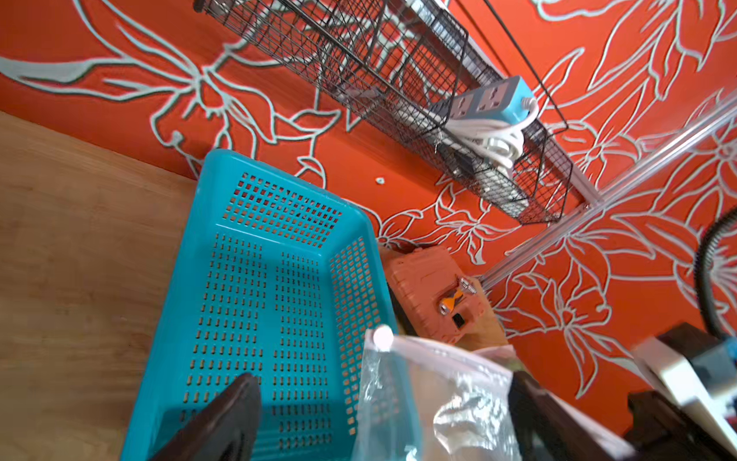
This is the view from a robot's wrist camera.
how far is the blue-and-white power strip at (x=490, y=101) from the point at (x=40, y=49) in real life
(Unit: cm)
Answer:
The segment joining the point at (x=40, y=49) and the blue-and-white power strip at (x=490, y=101) has a length of 49.5 cm.
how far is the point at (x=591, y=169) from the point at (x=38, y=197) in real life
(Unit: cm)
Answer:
The segment joining the point at (x=38, y=197) and the point at (x=591, y=169) has a length of 96.9 cm.
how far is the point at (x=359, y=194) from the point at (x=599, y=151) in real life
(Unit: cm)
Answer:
The segment joining the point at (x=599, y=151) and the point at (x=359, y=194) has a length of 56.3 cm.
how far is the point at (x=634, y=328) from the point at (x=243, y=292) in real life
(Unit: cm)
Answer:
The segment joining the point at (x=243, y=292) and the point at (x=634, y=328) has a length of 84.5 cm.
